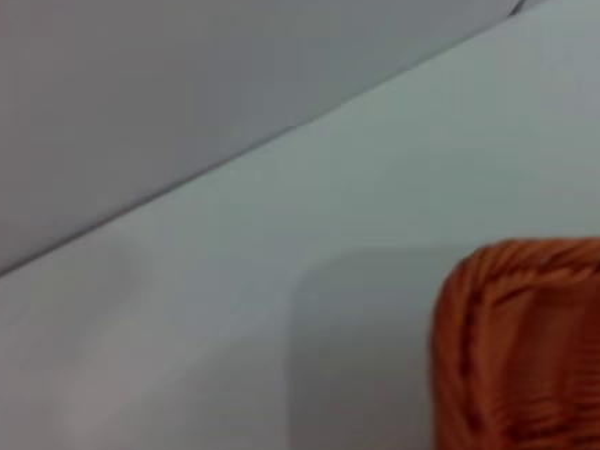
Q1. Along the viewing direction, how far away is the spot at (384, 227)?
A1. 34.4 centimetres

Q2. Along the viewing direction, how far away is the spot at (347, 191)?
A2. 34.9 centimetres

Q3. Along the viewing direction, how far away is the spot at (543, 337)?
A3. 29.6 centimetres

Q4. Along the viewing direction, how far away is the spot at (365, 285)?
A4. 33.1 centimetres

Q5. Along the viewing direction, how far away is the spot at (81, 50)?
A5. 22.9 centimetres

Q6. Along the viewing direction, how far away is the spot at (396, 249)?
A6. 34.0 centimetres

